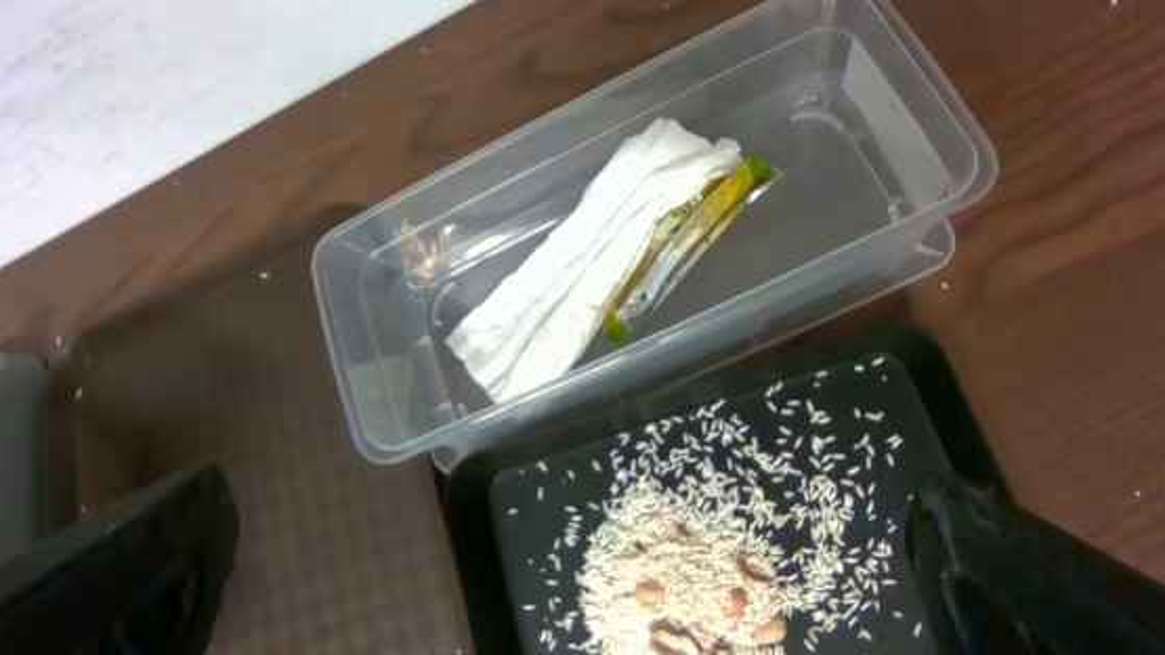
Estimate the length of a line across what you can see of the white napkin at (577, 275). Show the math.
Real size ≈ 19.4 cm
Edges: (481, 382), (701, 140)
Size in the image = √((701 − 481)² + (382 − 140)²) = 327 px
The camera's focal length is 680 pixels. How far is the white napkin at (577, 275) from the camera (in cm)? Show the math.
Distance from the camera = focal length × real size / size in the image = 680 × 19.4 / 327 = 40.3 cm
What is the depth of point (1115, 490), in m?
0.322
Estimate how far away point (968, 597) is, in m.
0.078
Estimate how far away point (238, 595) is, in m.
0.440
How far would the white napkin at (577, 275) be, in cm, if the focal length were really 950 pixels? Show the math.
Distance from the camera = focal length × real size / size in the image = 950 × 19.4 / 327 = 56.4 cm
